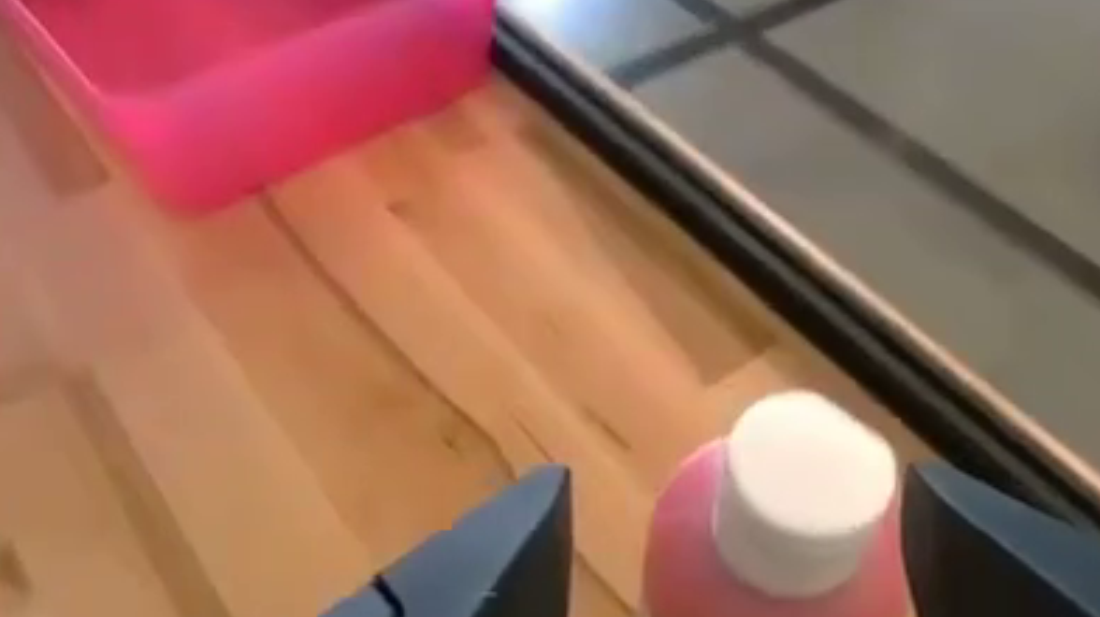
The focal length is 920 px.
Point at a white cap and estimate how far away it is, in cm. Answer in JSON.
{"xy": [809, 464], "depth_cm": 14.3}
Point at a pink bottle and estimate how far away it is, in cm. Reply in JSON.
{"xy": [773, 553], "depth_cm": 14.4}
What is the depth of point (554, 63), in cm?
44.9
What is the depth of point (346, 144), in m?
0.419
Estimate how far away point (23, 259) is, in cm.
37.1
